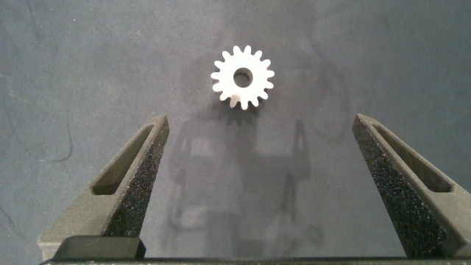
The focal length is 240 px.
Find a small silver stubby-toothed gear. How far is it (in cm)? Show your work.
Position in the image: (243, 63)
Edge pixels: (211, 73), (267, 79)
Apparent span = √((267 − 211)² + (79 − 73)²) = 56 px
Physical span ≈ 4.4 cm
Depth = focal length × physical span ÷ apparent span = 240 × 4.4 ÷ 56 = 18.9 cm
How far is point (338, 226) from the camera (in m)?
0.24
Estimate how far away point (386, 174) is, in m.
0.10
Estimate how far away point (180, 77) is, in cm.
21.4
